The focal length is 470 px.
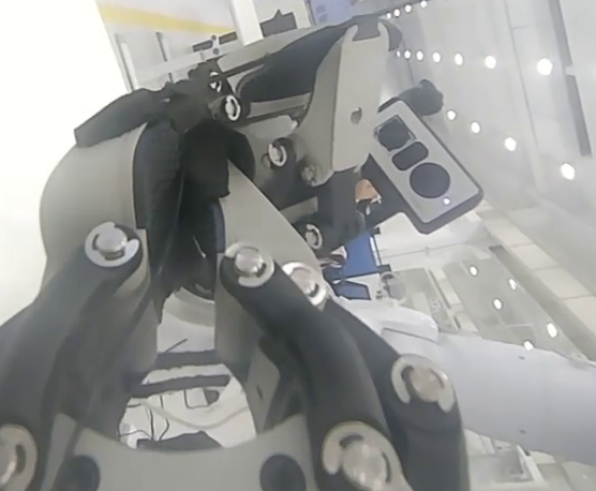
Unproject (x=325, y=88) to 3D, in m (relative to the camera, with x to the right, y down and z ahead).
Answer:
(0.008, -0.050, 0.147)

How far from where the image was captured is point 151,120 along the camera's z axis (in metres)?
0.114

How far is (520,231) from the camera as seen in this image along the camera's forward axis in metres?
7.133

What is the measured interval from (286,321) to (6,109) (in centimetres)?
45.1

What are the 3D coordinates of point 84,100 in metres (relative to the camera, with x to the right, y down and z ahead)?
(-0.281, -0.189, 0.560)

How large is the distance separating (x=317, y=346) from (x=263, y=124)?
106 mm

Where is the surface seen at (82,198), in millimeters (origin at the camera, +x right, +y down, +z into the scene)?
(-50, -10, 102)

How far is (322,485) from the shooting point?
0.227 feet

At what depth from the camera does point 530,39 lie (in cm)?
615.3

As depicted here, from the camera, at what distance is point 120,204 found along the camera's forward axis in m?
0.099

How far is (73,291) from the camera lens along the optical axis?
0.080 meters

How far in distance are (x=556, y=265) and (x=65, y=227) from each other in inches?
292.80

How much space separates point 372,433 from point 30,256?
43.3 centimetres

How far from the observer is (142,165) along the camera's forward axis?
0.104m

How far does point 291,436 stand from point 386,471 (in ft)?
0.042

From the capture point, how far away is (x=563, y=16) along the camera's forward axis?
568.4 cm

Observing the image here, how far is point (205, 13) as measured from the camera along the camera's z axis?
3.996 metres
